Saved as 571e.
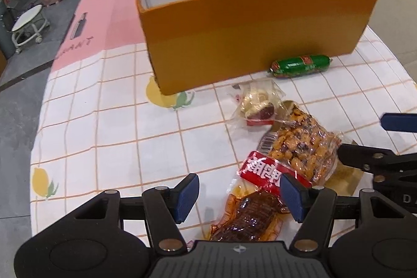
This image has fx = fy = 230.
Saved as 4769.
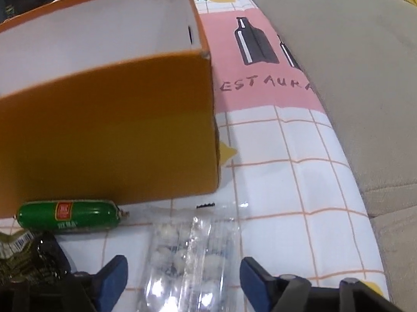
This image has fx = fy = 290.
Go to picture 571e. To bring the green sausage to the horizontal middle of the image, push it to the left.
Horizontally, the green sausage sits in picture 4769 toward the left.
